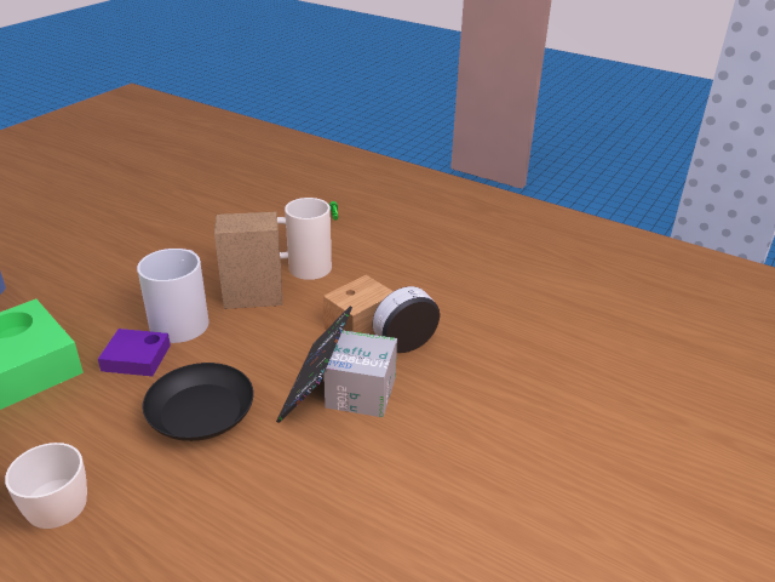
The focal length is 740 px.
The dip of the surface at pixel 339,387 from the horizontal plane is 90 deg.
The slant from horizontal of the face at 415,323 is 90 deg.
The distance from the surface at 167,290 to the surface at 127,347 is 8.9 cm.
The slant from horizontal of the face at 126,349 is 0 deg.
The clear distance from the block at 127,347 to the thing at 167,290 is 0.5 cm.
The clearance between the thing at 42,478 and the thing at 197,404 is 8.5 cm.
